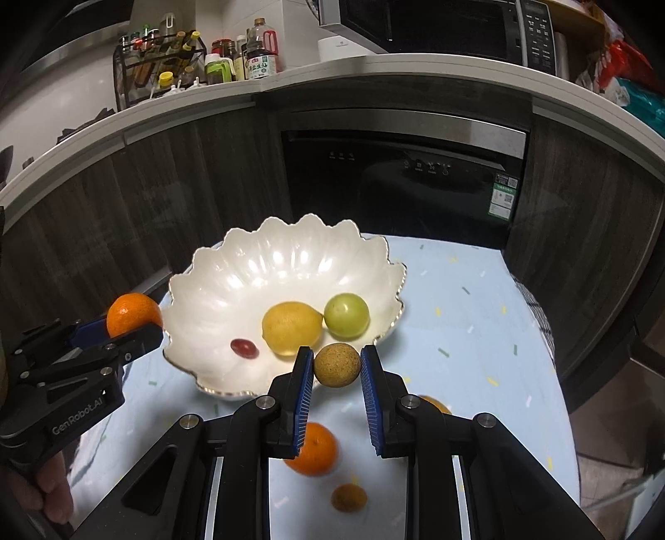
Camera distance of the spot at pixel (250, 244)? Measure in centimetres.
36.2 centimetres
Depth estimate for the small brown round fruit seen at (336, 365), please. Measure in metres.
0.107 metres
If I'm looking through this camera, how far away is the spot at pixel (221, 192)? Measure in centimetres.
57.9 centimetres
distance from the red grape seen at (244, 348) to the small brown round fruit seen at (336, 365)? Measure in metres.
0.183 metres
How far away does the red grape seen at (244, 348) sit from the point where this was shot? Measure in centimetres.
25.7 centimetres
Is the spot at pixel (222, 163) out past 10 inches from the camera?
Yes
